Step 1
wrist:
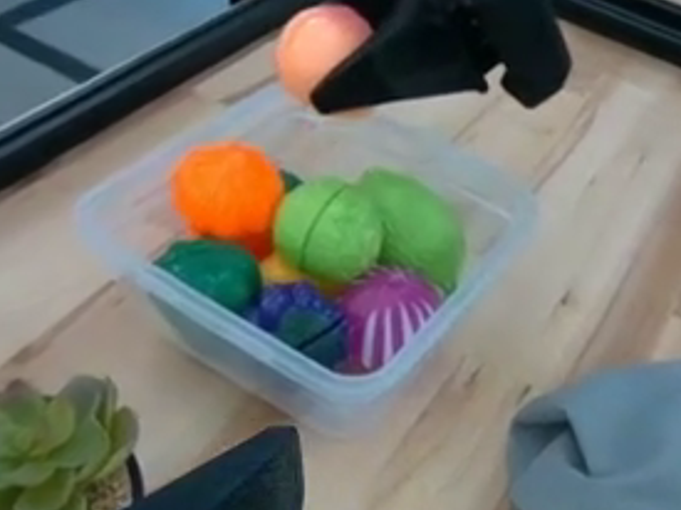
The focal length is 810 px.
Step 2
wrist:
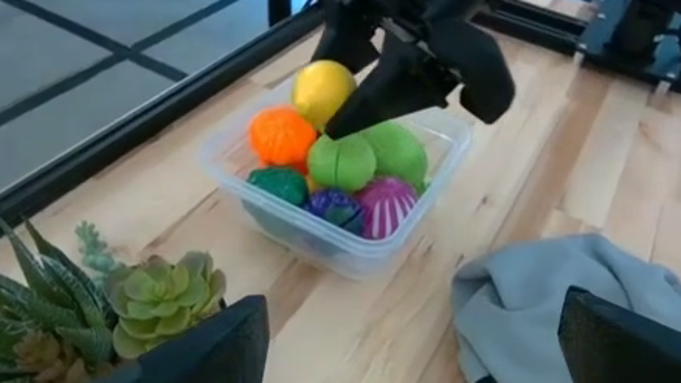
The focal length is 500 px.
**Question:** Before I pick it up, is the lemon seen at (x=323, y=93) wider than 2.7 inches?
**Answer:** No

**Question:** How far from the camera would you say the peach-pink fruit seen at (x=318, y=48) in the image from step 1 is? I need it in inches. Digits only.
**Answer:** 14.4

